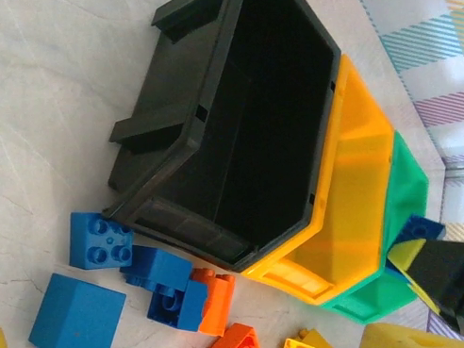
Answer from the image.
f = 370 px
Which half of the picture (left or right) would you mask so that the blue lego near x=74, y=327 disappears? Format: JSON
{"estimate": "left"}
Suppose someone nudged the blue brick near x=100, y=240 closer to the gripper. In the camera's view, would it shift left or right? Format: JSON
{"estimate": "right"}
